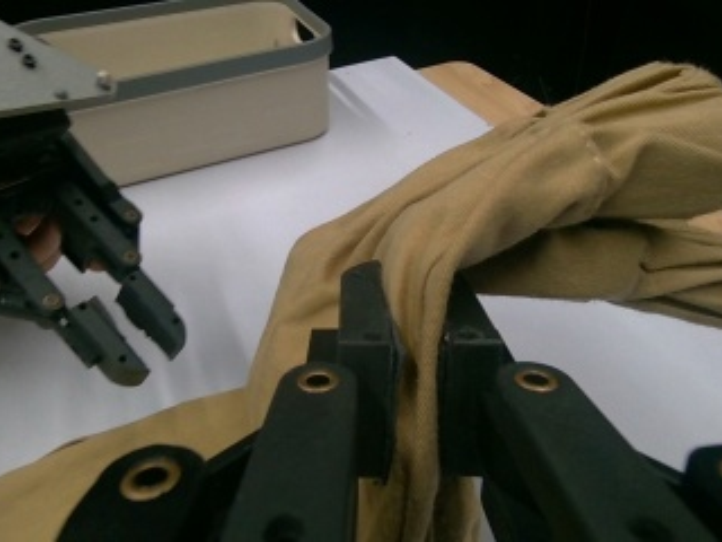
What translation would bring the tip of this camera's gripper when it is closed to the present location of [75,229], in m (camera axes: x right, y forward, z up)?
(-0.140, 0.112, 0.026)

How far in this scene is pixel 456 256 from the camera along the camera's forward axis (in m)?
0.090

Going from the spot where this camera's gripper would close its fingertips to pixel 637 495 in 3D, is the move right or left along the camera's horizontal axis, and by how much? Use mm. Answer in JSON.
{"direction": "right", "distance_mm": 20}

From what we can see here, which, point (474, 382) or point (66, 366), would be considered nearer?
point (474, 382)

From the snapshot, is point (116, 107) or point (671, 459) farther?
point (116, 107)

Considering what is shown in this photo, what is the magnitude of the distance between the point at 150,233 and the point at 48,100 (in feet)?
0.617

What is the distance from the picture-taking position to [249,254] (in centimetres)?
33.9

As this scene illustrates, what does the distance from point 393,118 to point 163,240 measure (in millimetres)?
248

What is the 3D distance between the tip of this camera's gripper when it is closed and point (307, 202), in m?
0.279

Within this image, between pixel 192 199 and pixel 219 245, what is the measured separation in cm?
6.7

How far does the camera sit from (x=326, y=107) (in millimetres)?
436

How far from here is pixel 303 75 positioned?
0.403m

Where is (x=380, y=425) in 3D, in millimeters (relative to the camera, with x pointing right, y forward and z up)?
(3, 78, -25)

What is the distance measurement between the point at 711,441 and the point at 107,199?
30.3cm

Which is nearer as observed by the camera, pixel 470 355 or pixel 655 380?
pixel 470 355

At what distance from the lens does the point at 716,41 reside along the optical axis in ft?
4.304

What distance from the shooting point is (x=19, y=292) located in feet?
0.620

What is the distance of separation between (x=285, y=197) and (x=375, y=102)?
17.9 centimetres

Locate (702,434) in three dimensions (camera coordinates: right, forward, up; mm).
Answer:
(162, 231, -77)

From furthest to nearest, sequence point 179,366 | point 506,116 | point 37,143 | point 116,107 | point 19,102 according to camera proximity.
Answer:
point 506,116 → point 116,107 → point 179,366 → point 37,143 → point 19,102

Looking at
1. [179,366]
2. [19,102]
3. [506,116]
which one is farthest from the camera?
[506,116]

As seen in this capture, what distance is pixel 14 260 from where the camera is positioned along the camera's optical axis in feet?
0.620

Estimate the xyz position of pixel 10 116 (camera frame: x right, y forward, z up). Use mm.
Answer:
(-133, 184, 59)

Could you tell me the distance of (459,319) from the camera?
0.276ft

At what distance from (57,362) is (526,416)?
11.46 inches

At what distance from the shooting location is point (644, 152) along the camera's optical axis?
9.4cm

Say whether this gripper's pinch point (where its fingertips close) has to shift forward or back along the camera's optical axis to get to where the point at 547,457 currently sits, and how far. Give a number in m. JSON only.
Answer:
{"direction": "back", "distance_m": 0.056}
